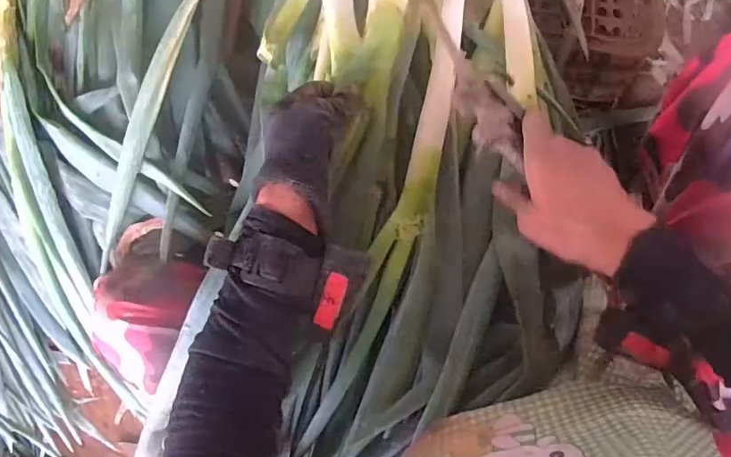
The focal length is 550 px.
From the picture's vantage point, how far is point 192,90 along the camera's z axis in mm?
543

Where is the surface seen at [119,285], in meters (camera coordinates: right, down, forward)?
(-0.243, 0.060, 0.503)

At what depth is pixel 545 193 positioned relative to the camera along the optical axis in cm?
36.3

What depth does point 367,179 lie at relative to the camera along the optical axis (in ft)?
1.55

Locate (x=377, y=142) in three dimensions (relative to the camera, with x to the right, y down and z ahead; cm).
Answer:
(1.0, -7.5, 47.4)

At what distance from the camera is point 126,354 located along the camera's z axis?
0.49m

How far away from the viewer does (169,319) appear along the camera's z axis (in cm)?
50.3

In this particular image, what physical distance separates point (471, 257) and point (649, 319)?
0.534ft

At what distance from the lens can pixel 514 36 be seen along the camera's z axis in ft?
1.59

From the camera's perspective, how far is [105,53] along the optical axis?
0.52 meters

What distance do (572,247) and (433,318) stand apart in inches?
5.45

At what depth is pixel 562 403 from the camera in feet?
1.14

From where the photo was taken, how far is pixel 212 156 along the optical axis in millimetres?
620

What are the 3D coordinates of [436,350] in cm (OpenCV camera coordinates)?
(5.5, 9.8, 43.0)
